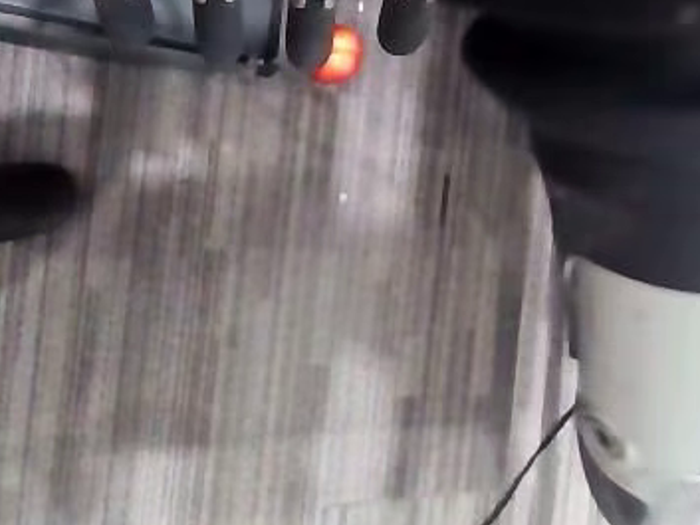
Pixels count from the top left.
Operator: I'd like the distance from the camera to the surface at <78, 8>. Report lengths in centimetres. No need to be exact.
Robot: 46 centimetres.
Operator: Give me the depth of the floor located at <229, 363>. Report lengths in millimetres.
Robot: 655 millimetres.
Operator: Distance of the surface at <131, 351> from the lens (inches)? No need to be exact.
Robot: 24 inches.
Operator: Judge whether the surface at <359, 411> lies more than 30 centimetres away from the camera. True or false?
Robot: True.
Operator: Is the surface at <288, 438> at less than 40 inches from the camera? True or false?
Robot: True.
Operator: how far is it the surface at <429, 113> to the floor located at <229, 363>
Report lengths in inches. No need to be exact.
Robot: 14 inches.
